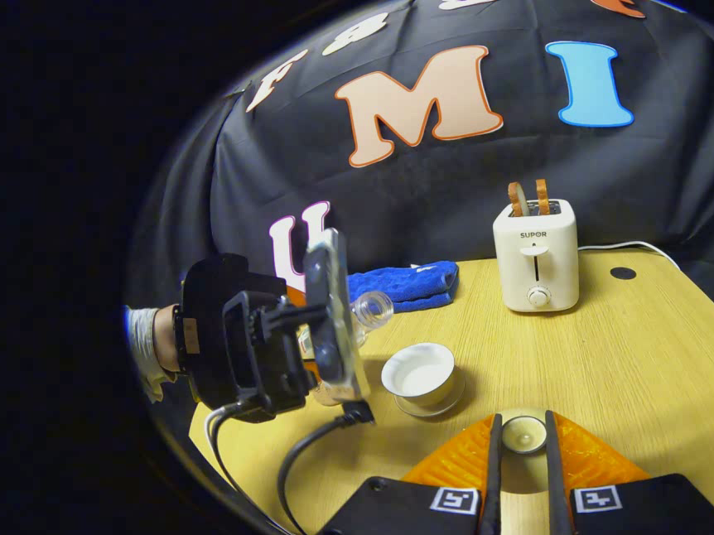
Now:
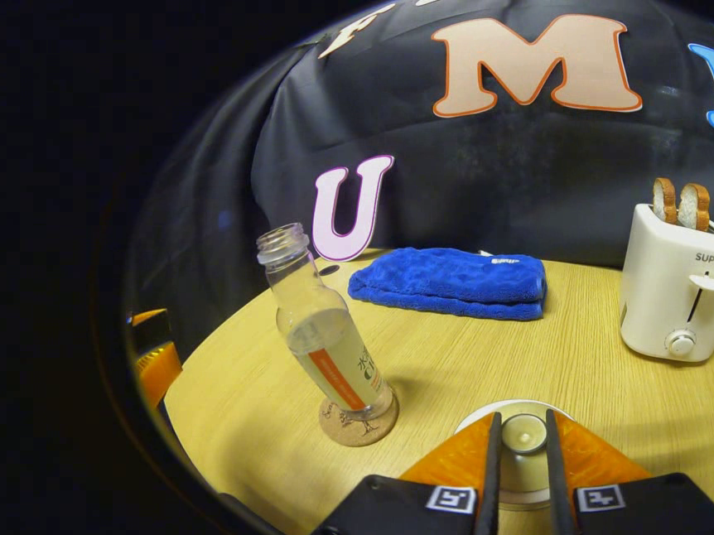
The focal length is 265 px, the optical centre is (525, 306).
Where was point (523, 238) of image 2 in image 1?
[441, 248]
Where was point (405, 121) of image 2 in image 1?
[330, 172]
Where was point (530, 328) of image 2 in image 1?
[443, 310]
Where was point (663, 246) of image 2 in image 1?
[501, 234]
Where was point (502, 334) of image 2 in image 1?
[424, 318]
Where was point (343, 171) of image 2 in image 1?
[290, 219]
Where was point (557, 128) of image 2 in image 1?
[443, 158]
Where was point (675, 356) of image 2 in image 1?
[540, 308]
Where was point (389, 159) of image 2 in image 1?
[326, 204]
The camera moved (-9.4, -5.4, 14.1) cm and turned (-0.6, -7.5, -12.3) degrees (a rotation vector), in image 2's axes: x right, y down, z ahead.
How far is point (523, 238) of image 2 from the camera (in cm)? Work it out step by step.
Same point in image 1: (441, 248)
Lens distortion: too large to triangulate
Estimated depth: about 54.0 cm
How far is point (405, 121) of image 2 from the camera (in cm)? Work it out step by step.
Same point in image 1: (330, 172)
Lens distortion: too large to triangulate
Estimated depth: about 38.4 cm
